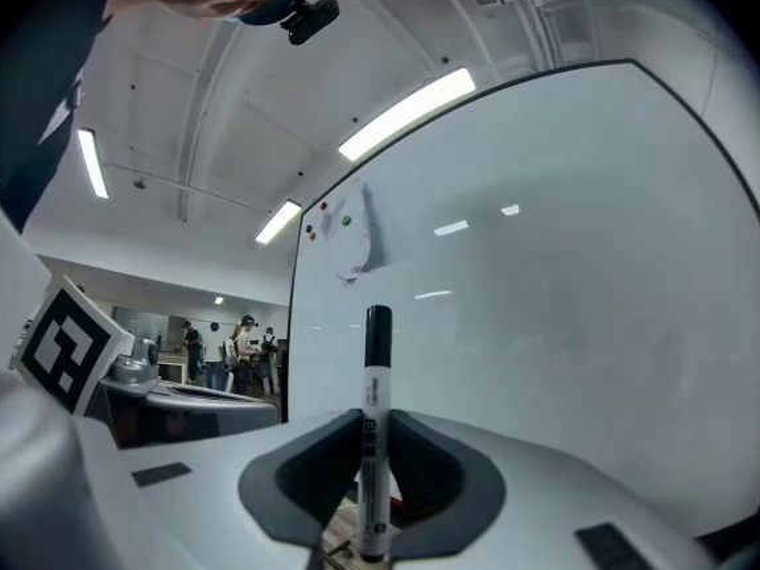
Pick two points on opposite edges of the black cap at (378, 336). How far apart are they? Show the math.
Physical span: about 3.7 cm
Edges: (377, 365), (380, 304)
Span in pixels = sqrt((380 - 377)^2 + (365 - 304)^2) = 61 px
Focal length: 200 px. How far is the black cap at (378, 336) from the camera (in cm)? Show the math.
Distance from the camera = focal length * physical span / span in pixels = 200 * 3.7 / 61 = 12.1 cm
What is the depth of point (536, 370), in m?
0.211
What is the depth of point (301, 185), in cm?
224.7
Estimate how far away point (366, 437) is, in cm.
10.2
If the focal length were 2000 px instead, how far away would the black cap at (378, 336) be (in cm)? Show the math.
Distance from the camera = focal length * physical span / span in pixels = 2000 * 3.7 / 61 = 121.3 cm
